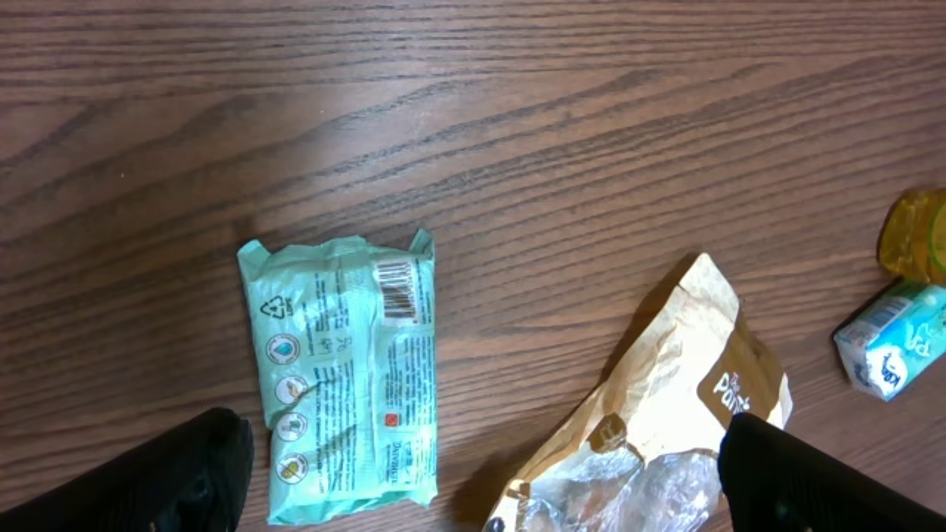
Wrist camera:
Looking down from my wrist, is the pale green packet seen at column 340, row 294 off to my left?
yep
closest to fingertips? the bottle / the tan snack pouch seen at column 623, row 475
It would be the tan snack pouch.
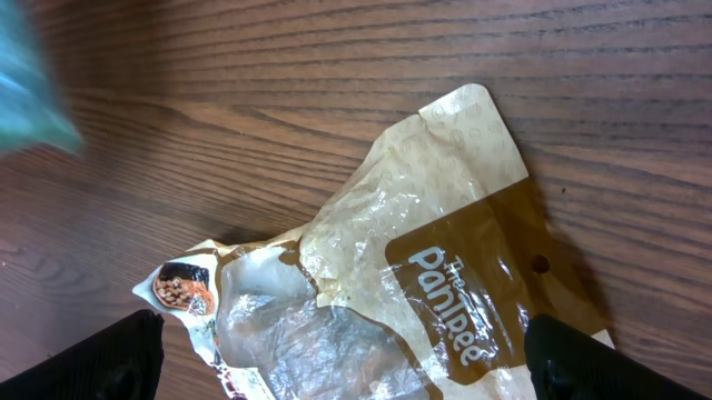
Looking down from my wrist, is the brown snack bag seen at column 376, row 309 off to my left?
nope
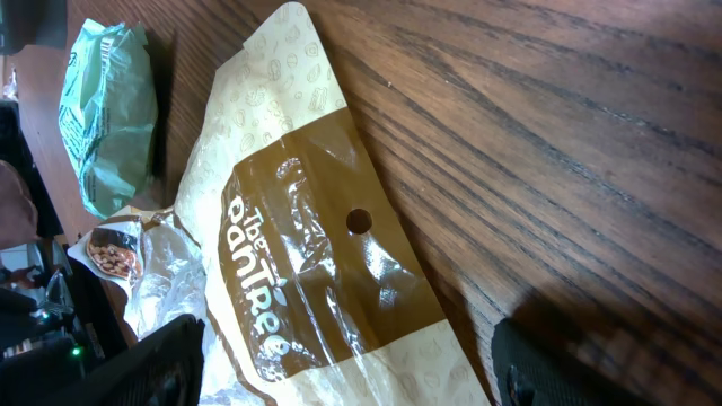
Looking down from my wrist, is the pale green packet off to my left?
yep
